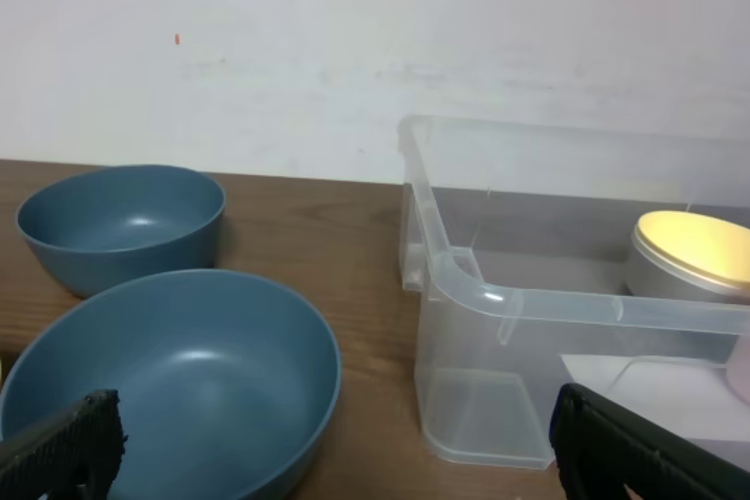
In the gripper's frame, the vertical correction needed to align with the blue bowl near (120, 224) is 11 cm down.
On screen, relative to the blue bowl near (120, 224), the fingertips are lower.
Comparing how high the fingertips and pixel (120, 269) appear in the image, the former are lower.
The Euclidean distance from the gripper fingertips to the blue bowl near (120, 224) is 43 cm.
